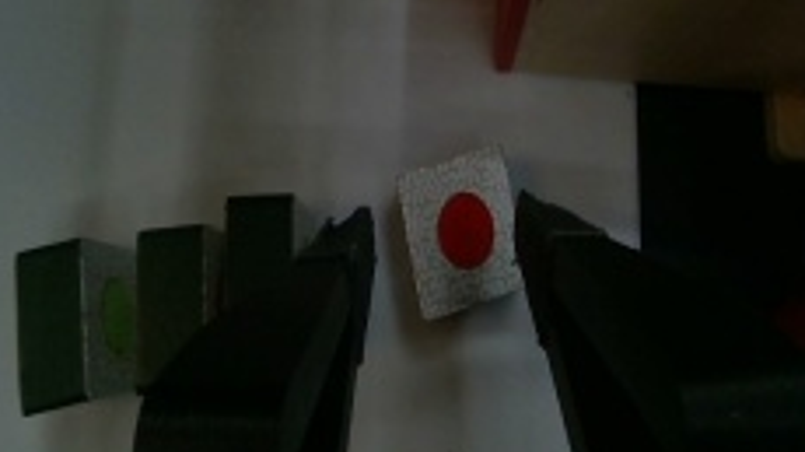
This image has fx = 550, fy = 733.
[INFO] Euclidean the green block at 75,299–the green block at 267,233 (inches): 2.3
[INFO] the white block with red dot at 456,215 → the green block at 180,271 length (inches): 3.5
